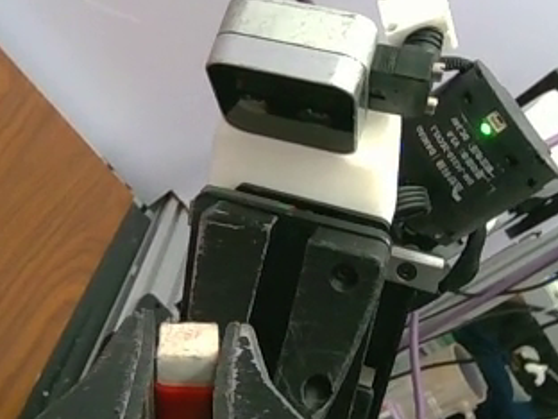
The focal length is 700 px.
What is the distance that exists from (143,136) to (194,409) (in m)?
0.674

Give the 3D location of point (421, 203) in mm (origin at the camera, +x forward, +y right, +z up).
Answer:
(267, 53, 2)

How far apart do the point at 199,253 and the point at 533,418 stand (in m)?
1.382

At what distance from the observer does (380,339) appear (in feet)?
0.751

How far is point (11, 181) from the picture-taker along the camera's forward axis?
566mm

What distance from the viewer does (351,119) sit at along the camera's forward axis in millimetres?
190

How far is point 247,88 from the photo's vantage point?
0.628ft

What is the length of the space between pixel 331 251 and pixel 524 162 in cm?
10.3

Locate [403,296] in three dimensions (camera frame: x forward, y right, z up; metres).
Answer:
(0.222, 0.039, -0.027)

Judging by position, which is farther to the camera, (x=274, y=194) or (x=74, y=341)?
(x=74, y=341)

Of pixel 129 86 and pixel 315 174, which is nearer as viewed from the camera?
pixel 315 174

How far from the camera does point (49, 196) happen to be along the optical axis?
1.972 ft

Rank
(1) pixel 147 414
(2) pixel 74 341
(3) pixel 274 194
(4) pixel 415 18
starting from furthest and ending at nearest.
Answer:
(2) pixel 74 341
(3) pixel 274 194
(4) pixel 415 18
(1) pixel 147 414

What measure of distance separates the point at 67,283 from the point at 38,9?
0.329 metres

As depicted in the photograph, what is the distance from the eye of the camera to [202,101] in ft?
2.471

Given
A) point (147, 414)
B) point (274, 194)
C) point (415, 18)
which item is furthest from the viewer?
point (274, 194)

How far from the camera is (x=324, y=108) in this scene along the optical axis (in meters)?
0.189

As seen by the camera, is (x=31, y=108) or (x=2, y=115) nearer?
(x=2, y=115)

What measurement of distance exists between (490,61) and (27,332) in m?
0.509

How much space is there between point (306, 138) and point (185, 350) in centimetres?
10.2

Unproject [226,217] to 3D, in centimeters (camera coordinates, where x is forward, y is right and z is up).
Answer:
(20.2, -1.6, -0.2)

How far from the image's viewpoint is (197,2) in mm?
709

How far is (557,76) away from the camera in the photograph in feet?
1.713
